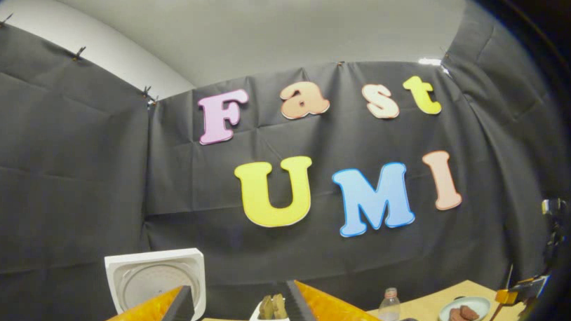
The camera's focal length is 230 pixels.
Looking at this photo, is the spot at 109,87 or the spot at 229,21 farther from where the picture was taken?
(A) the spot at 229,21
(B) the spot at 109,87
A
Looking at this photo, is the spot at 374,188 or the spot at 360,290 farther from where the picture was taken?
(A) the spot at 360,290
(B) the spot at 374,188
B
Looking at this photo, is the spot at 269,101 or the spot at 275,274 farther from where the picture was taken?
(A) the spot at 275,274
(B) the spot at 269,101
B
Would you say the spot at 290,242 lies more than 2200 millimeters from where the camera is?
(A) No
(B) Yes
A
